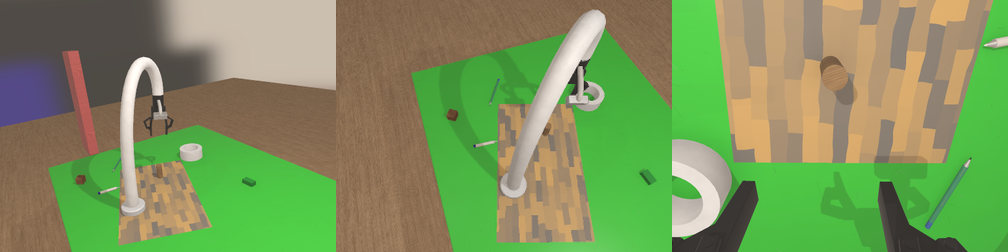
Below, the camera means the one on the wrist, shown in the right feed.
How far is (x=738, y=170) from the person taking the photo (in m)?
0.33

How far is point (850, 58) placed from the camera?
0.29 metres

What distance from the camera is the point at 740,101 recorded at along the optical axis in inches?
11.52

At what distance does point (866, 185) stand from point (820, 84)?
172mm

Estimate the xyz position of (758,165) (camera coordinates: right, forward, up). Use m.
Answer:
(-0.112, 0.331, -0.054)

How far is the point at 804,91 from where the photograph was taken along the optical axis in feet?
0.97

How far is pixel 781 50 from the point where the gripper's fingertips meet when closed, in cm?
20.0

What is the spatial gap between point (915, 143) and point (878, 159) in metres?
0.06

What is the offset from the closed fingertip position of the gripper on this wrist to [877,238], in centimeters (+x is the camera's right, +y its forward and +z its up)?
(7.6, 29.1, -16.1)

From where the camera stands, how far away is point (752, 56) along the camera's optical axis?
0.896ft

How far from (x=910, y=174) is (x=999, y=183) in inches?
6.22

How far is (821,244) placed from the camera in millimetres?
405

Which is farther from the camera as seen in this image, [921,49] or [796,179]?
[796,179]

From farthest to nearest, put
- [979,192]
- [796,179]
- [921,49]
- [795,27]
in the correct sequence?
1. [979,192]
2. [796,179]
3. [921,49]
4. [795,27]

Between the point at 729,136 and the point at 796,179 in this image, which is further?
the point at 796,179

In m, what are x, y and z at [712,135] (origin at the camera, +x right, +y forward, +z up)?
(-0.162, 0.306, -0.012)

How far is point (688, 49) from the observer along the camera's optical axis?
264 mm

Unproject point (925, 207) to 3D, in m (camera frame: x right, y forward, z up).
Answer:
(0.141, 0.397, -0.134)

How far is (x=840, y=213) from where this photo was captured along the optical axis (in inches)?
15.06

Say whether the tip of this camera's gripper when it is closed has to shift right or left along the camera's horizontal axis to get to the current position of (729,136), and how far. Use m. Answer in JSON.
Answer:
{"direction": "left", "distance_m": 0.131}

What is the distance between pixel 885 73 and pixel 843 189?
0.18 meters

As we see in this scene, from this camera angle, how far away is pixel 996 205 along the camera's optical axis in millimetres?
413

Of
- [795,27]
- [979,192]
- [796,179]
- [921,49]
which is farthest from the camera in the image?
[979,192]

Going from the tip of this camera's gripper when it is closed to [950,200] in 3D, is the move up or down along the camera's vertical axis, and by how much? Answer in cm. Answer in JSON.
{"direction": "down", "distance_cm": 9.0}

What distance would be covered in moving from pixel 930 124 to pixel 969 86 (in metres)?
0.07

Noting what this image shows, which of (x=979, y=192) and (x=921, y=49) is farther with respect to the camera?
(x=979, y=192)

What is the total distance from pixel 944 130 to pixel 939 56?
0.343 ft
